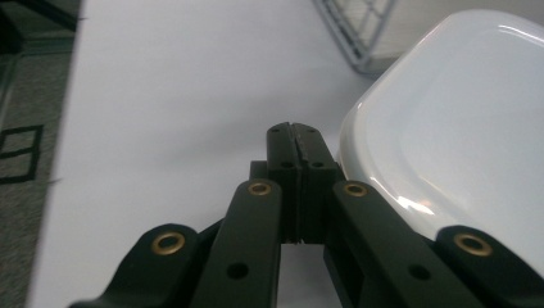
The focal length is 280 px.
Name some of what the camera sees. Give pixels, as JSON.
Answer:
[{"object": "container", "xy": [462, 128]}]

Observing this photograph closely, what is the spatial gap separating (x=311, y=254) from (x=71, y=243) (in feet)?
0.331

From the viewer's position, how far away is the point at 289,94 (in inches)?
6.67

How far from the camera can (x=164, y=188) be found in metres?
0.130

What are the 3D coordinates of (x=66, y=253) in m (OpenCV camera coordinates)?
(-0.084, 0.040, 0.113)

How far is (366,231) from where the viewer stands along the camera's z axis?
0.200 ft

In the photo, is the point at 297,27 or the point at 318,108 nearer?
the point at 318,108

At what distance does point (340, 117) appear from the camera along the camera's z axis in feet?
0.538

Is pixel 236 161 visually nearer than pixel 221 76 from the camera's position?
Yes

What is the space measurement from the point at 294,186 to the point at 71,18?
1322mm

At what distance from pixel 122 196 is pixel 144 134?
0.035 m

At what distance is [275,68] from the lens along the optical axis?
0.181 m

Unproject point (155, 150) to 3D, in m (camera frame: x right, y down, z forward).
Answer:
(-0.059, -0.002, 0.140)

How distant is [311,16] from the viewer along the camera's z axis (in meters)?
0.219

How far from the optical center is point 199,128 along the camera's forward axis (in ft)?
0.491

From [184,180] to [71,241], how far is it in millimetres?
51

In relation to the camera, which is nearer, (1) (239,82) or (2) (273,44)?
(1) (239,82)

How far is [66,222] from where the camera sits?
11.9cm
